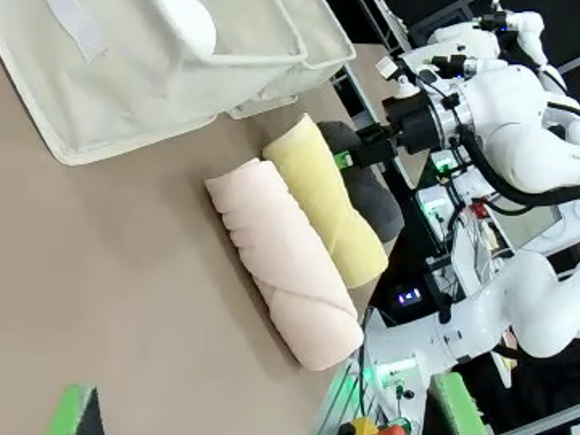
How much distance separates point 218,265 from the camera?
1.749ft

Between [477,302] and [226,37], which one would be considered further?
[477,302]

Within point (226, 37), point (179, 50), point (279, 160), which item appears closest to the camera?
point (179, 50)

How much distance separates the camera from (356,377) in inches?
40.78

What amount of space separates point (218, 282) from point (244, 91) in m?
0.178

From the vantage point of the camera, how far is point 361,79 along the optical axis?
205.7cm

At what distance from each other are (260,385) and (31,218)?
0.252 meters

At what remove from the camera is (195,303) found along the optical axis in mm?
475

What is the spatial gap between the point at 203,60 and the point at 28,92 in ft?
0.451

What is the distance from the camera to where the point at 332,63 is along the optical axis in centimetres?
77.5

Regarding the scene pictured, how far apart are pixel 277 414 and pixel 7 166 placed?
0.314 m

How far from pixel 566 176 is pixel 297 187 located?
37.3cm

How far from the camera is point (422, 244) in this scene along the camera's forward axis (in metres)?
2.083

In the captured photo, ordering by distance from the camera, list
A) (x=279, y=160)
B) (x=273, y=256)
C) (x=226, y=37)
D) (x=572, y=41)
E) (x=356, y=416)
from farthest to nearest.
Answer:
(x=572, y=41) > (x=356, y=416) > (x=279, y=160) > (x=226, y=37) > (x=273, y=256)

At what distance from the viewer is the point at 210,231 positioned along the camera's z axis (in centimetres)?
54.3

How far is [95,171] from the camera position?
437 mm

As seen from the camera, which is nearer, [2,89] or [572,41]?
[2,89]

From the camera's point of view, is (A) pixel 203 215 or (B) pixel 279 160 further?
(B) pixel 279 160

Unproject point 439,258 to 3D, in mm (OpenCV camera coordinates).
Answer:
(552, 150, 2115)

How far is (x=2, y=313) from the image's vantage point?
0.306 meters

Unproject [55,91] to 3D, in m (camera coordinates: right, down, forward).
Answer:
(-0.166, -0.091, 0.388)

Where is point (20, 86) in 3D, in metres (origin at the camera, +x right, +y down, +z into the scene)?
(-0.197, -0.098, 0.391)

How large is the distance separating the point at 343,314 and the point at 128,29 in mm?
332
